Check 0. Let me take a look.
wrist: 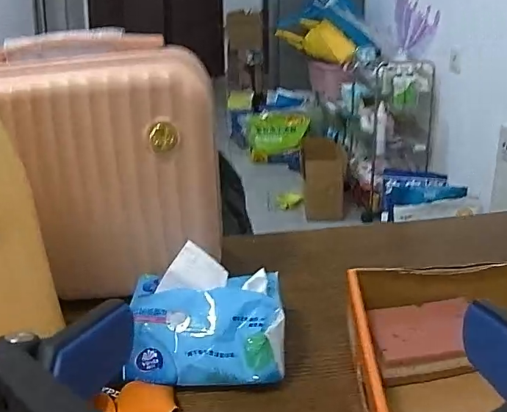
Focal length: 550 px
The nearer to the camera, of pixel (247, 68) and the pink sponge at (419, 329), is the pink sponge at (419, 329).
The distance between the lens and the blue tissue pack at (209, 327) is 43.3 centimeters.
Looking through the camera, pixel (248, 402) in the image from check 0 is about 42.8 centimeters away.
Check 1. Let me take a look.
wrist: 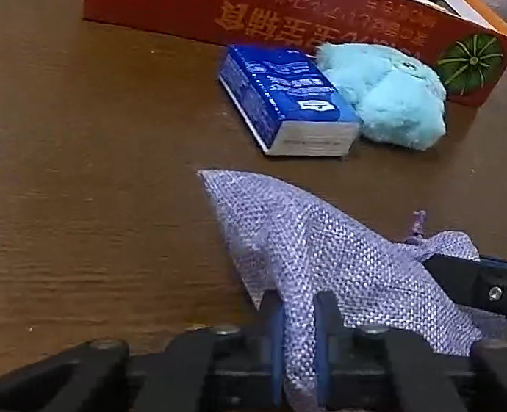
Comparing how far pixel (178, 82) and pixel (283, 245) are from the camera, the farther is pixel (178, 82).
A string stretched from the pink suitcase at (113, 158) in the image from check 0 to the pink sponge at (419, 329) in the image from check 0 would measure 30.7 centimeters.
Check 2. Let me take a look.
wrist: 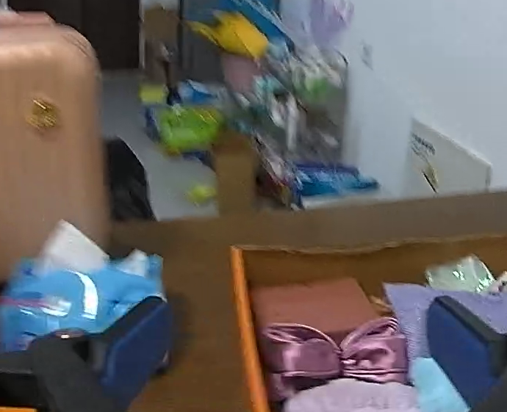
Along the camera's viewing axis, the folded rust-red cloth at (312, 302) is 46.6 centimeters out.
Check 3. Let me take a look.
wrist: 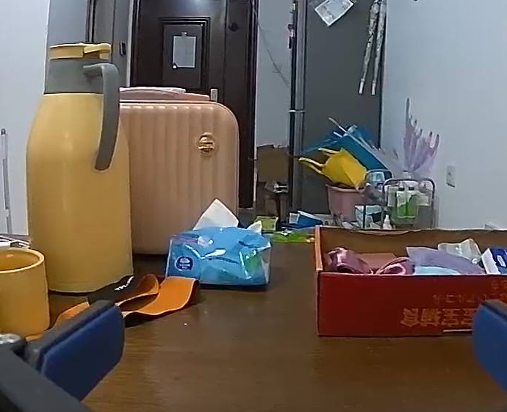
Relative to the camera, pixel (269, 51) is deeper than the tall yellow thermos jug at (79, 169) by 436.6 centimeters.
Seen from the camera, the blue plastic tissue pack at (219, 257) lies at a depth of 71.1 centimeters.
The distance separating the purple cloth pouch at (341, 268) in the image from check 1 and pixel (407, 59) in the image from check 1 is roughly 22.6 centimeters.
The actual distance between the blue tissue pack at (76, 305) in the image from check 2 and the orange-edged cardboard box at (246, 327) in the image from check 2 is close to 13.9 centimeters.
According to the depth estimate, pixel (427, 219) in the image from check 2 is 68.4 centimeters from the camera.
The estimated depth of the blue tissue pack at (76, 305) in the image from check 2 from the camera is 41.0 centimeters.
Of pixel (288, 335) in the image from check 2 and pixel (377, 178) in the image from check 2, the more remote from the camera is pixel (377, 178) in the image from check 2.
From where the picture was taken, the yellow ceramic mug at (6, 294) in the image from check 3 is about 50.0 centimeters away.
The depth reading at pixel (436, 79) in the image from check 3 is 241.4 centimeters.
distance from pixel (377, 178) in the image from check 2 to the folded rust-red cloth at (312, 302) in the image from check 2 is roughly 158.0 centimeters
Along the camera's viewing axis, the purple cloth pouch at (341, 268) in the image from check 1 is 17.1 centimeters out.
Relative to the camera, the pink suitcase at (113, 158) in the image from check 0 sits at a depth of 48.0 centimeters.
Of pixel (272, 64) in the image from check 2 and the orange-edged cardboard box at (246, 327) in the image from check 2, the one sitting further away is pixel (272, 64) in the image from check 2.
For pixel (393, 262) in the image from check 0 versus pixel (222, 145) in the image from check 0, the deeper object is pixel (222, 145) in the image from check 0.
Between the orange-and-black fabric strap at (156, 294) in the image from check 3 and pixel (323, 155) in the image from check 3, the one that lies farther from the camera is pixel (323, 155) in the image from check 3.
